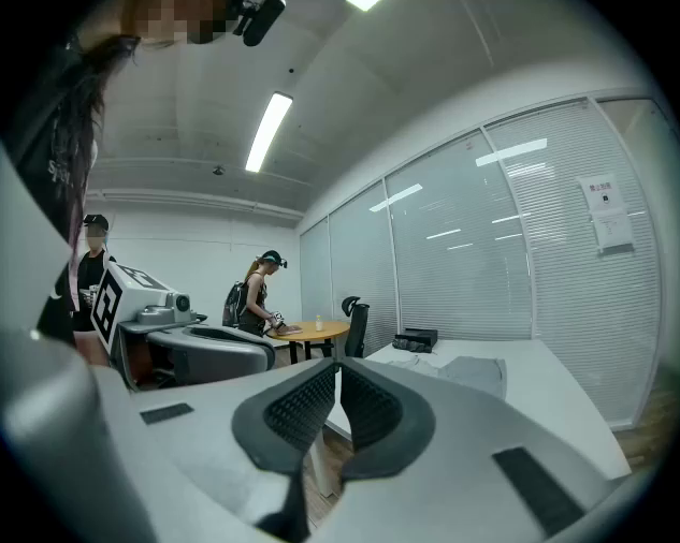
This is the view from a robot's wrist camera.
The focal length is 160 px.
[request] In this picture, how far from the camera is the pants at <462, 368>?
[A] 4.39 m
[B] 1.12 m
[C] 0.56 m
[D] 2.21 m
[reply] [C] 0.56 m
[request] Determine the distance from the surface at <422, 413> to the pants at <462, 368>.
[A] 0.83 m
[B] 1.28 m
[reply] [A] 0.83 m
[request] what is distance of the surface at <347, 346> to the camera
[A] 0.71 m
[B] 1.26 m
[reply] [B] 1.26 m
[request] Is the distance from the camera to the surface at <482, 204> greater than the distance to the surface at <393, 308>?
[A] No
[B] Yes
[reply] [A] No
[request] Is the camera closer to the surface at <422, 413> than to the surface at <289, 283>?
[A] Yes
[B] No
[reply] [A] Yes
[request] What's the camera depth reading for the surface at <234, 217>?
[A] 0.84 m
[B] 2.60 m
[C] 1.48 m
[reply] [B] 2.60 m
